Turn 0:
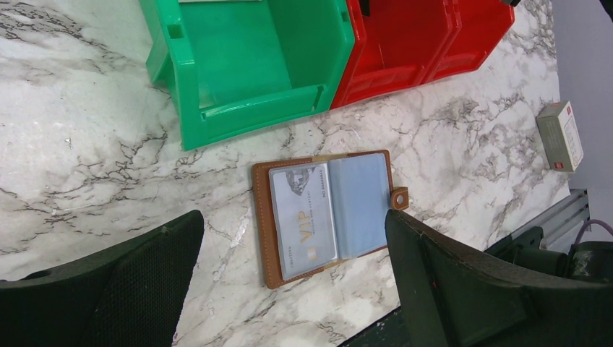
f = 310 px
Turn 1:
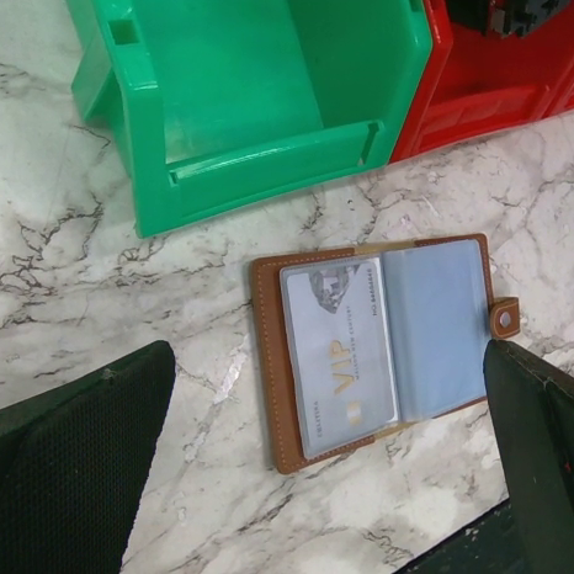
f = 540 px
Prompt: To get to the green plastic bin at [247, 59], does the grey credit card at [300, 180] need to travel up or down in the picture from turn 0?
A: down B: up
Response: B

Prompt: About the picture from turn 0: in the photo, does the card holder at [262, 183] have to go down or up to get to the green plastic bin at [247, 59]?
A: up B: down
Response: A

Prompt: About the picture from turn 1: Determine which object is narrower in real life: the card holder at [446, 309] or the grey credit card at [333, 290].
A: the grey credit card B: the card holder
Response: A

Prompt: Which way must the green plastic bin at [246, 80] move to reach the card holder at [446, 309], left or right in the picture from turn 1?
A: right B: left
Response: A

